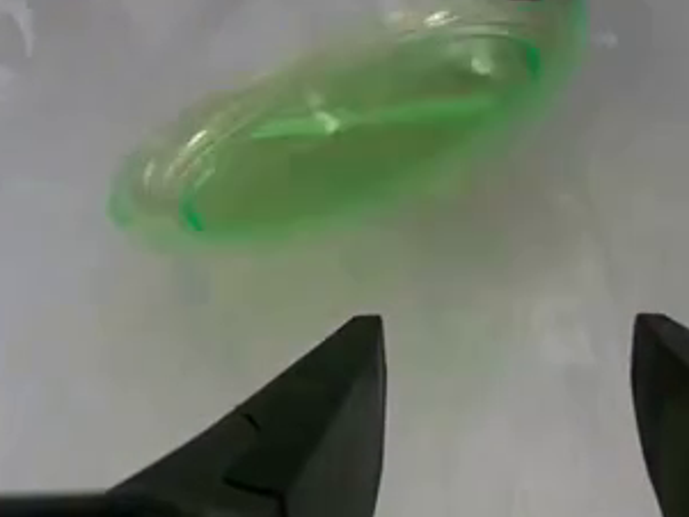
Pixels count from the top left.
Using depth, how far is pixel 246,26 from pixel 502,186? (Unit: cm) -> 14.7 centimeters
Depth check: is pixel 101,319 in front of pixel 312,438 from the camera's point of view? Write 1 for yes and 0 for no. -> 0
Tell me which of pixel 246,26 and pixel 101,371 is more distant from the lens. -> pixel 246,26
Compute the depth of pixel 502,186 in camera coordinates. (Unit: cm) -> 26.1 centimeters
If I'm looking through this camera, how far away is pixel 543,495? (Unit: cm) -> 19.2 centimeters
Range to pixel 438,30? (Unit: cm) -> 32.1 centimeters
how far away is pixel 312,438 from pixel 101,319
(Unit: cm) -> 18.9 centimeters
how far between pixel 101,371 and pixel 438,30
(Unit: cm) -> 19.5 centimeters
